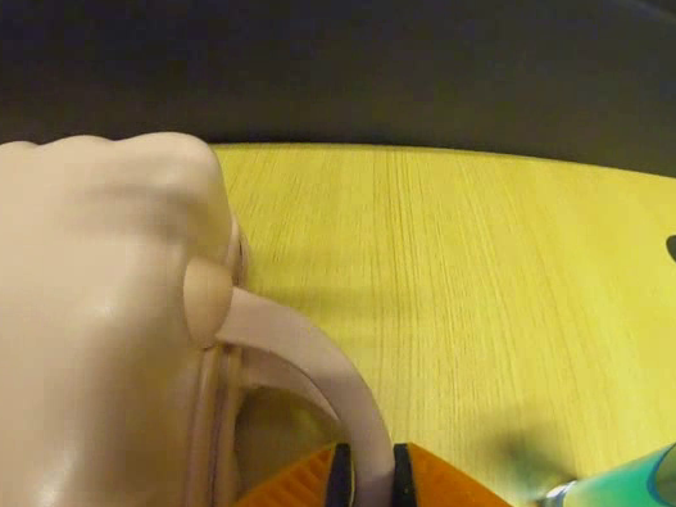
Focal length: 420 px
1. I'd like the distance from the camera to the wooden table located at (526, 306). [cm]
About 25.6 centimetres
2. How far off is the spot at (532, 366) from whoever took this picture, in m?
About 0.225 metres
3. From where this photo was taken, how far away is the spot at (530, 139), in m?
About 0.340 metres
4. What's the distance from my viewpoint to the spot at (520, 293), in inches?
About 10.4 inches
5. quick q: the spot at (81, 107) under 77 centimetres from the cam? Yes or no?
Yes
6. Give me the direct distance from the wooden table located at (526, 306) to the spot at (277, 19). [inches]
About 11.2 inches
